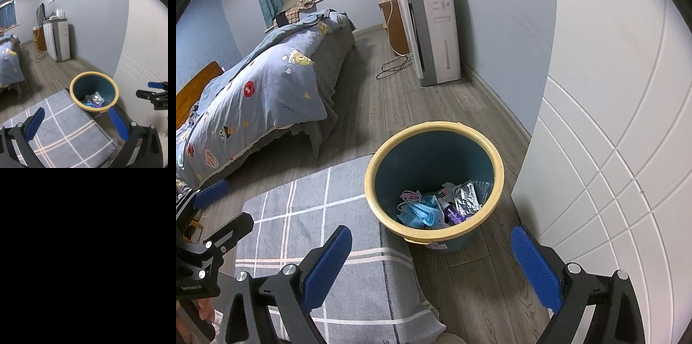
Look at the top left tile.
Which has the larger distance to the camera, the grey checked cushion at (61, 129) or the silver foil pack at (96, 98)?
The silver foil pack
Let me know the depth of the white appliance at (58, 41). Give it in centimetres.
85.0cm
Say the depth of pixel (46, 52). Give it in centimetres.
131.9cm
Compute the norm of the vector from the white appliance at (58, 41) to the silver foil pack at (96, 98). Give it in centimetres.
80.4cm
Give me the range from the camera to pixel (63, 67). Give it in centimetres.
97.2cm
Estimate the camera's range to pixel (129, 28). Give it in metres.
0.289m
